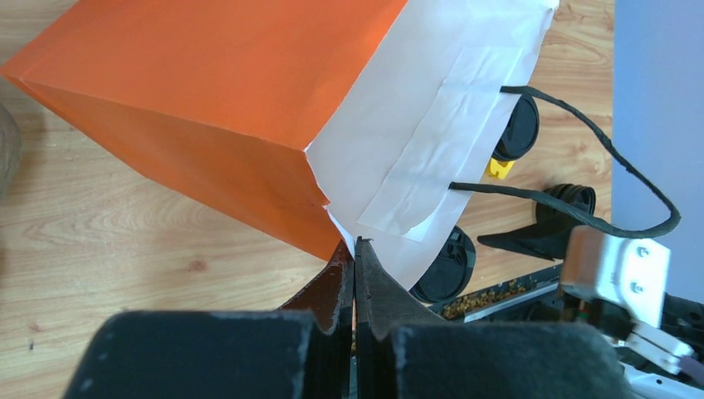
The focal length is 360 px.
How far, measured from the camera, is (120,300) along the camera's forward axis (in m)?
0.324

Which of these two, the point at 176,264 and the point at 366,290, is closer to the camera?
the point at 366,290

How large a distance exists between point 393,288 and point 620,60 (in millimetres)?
856

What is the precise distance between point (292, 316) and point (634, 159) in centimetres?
88.0

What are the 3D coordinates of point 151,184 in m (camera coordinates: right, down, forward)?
(-0.191, -0.017, 0.329)

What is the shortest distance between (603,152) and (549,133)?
170 millimetres

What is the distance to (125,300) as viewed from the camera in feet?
1.069

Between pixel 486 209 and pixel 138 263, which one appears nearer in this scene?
pixel 138 263

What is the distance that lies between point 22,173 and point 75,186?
35 mm

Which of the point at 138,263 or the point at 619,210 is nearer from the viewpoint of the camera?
the point at 138,263

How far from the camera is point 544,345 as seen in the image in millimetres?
32

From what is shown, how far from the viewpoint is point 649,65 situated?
669mm

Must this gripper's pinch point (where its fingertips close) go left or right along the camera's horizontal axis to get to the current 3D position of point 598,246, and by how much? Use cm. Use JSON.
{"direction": "right", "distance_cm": 13.1}

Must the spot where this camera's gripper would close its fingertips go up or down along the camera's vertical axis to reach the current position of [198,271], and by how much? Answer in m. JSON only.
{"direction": "down", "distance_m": 0.050}

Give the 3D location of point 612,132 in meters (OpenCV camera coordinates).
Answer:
(0.525, -0.146, 0.735)

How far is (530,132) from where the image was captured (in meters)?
0.426

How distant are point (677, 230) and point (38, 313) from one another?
938 mm

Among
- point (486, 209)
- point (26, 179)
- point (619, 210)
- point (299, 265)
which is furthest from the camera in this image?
point (619, 210)

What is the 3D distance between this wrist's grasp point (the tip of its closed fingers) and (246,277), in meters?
0.263

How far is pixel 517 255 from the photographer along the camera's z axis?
1.913 feet

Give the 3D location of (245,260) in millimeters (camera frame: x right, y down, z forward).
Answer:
(-119, 60, 375)

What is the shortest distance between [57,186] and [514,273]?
0.595m

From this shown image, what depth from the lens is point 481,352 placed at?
3.2 centimetres

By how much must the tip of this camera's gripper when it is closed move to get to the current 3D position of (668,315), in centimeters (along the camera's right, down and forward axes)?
(20.8, 5.7, 8.7)

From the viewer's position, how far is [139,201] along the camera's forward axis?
325 millimetres

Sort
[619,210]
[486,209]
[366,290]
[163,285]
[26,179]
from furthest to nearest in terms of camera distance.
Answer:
1. [619,210]
2. [486,209]
3. [163,285]
4. [26,179]
5. [366,290]

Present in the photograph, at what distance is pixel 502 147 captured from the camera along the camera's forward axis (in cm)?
40.3
